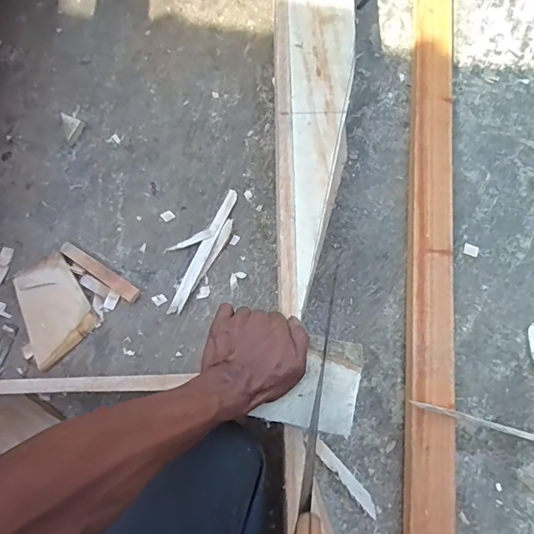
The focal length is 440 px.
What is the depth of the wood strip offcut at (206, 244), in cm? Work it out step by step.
Opposite edges: (230, 189), (171, 314)
True size ≈ 22.2 cm
Apparent size = √((230 − 171)² + (314 − 189)²) = 138 px
Distance from the camera = focal length × true size ÷ apparent size = 440 × 22.2 ÷ 138 = 70.8 cm
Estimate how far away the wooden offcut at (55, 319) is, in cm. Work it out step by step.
Opposite edges: (27, 270), (71, 350)
True size ≈ 14.1 cm
Apparent size = √((71 − 27)² + (350 − 270)²) = 91 px
Distance from the camera = focal length × true size ÷ apparent size = 440 × 14.1 ÷ 91 = 68.2 cm
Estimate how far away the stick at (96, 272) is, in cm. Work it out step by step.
Opposite edges: (63, 244), (137, 299)
True size ≈ 14.7 cm
Apparent size = √((137 − 63)² + (299 − 244)²) = 92 px
Distance from the camera = focal length × true size ÷ apparent size = 440 × 14.7 ÷ 92 = 70.3 cm
